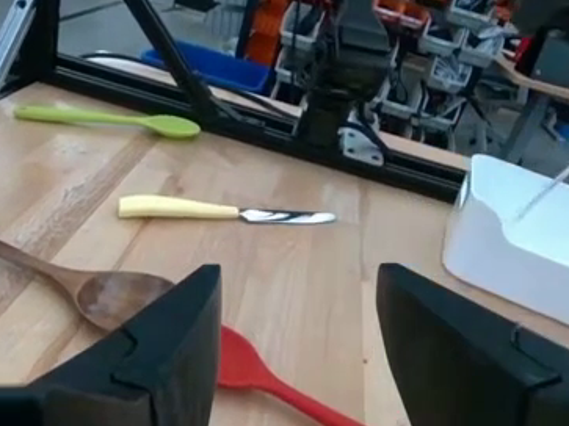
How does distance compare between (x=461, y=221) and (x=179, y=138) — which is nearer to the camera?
(x=461, y=221)

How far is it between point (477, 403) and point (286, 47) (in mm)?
2567

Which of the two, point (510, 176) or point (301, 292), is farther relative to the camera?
point (510, 176)

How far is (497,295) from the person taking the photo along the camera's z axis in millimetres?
468

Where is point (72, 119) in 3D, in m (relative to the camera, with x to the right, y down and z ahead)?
(-0.232, -0.102, 0.538)

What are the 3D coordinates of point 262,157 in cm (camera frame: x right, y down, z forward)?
(-2.7, -6.6, 59.7)

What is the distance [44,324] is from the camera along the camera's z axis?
30.8 cm

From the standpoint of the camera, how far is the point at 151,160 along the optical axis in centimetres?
52.2

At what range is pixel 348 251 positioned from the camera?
0.478 metres

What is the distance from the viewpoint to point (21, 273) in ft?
1.111

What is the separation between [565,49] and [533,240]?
1747mm

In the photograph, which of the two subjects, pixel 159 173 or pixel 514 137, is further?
pixel 514 137

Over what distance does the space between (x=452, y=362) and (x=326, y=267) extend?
371mm

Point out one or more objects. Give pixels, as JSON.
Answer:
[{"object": "white bin", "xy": [560, 251]}]

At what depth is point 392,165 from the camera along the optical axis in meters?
0.638

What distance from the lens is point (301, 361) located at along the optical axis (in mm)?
347

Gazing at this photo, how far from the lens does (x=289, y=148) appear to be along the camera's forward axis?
0.616 meters

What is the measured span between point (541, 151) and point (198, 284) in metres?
3.997
